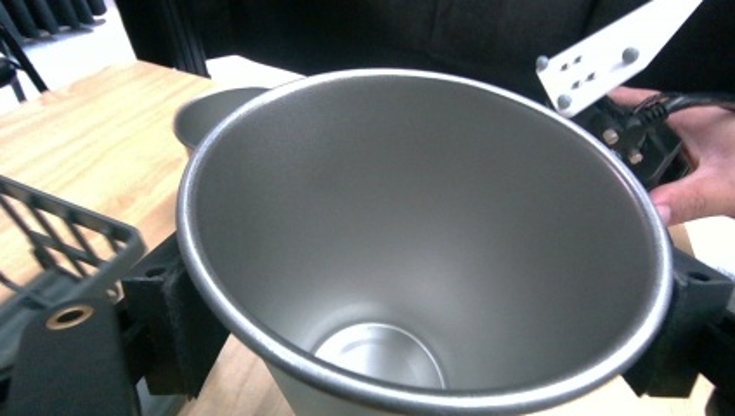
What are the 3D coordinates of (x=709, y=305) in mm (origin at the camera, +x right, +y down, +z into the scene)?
(60, 17, 65)

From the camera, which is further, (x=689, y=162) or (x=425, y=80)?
(x=689, y=162)

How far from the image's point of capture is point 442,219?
13.0 cm

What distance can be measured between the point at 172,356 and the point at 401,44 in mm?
1161

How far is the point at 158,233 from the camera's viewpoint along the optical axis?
25.8 cm

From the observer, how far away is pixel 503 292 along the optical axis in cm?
11.1

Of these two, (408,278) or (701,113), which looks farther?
(701,113)

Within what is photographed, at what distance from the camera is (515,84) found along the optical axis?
3.373 feet

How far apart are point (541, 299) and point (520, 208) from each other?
0.083 feet

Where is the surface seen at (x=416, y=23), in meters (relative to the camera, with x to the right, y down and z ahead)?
(0.143, -0.517, 1.049)

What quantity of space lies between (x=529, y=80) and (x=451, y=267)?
1032mm

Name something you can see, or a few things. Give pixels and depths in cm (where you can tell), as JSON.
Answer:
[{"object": "wire basket", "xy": [59, 234]}, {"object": "steel cup", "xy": [416, 252], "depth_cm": 14.0}]

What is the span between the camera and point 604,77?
0.183 meters

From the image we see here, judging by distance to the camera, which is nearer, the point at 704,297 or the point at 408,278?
the point at 704,297

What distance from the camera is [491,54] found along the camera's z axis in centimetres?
100.9

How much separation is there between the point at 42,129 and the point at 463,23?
0.960m

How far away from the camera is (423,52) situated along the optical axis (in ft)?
3.565

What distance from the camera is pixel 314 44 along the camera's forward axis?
123.1 cm
